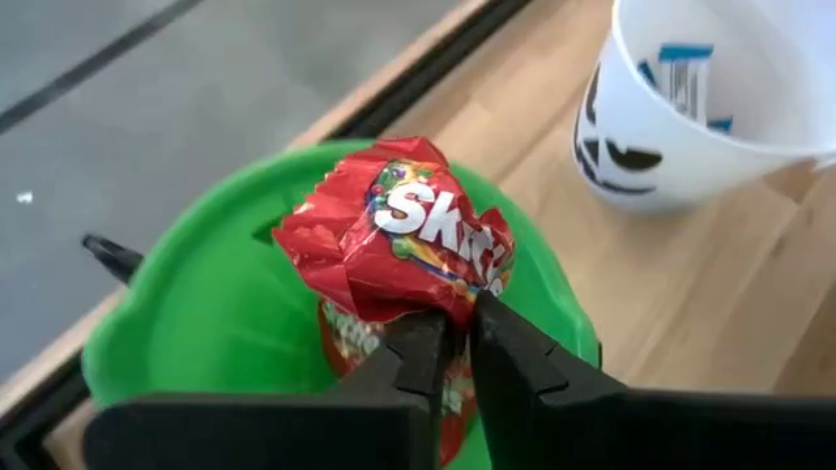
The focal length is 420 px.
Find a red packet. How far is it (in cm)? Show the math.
Pixel: (393, 248)
Edges: (310, 285), (474, 211)
Span in the image = sqrt((474 - 310)**2 + (285 - 211)**2) = 180 px
Actual span ~ 4.4 cm
Distance from the camera = focal length * actual span / span in the image = 420 * 4.4 / 180 = 10.3 cm
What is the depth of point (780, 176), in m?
0.327
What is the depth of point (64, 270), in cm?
116.7
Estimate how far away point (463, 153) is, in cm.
32.8
